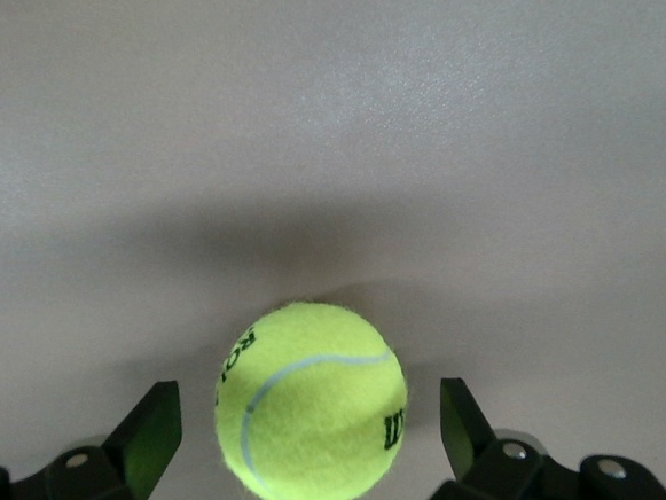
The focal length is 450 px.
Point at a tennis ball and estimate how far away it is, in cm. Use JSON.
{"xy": [310, 405], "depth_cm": 13.4}
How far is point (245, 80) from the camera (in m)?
0.172
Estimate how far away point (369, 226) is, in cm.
18.1
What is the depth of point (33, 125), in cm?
17.4
